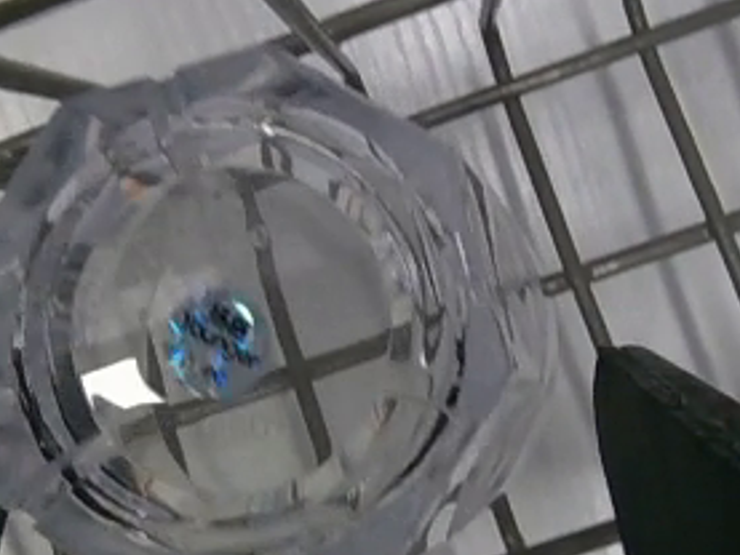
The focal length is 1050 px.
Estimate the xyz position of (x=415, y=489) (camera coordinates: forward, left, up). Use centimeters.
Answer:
(12.2, -0.5, -2.5)

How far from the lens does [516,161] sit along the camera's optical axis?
0.24 metres

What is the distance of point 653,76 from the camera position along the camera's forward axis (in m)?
0.24

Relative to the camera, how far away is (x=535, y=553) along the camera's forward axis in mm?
235

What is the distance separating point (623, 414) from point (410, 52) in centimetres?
12.7

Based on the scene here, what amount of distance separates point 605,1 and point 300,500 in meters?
0.16

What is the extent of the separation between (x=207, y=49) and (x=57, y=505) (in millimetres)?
150

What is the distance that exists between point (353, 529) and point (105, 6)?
0.17 metres

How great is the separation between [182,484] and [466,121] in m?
0.14

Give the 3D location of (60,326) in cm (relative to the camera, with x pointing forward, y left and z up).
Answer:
(12.1, 3.6, -0.6)

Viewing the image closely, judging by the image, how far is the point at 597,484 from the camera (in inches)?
9.69

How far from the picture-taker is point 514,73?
0.24 meters

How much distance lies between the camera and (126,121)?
0.12 meters

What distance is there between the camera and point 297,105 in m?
0.12

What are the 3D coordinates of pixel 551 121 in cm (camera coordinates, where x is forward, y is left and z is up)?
(24.3, -4.2, 3.6)

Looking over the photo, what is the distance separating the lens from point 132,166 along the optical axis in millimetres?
121

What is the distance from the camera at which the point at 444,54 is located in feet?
0.80

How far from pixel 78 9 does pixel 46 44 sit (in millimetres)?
11
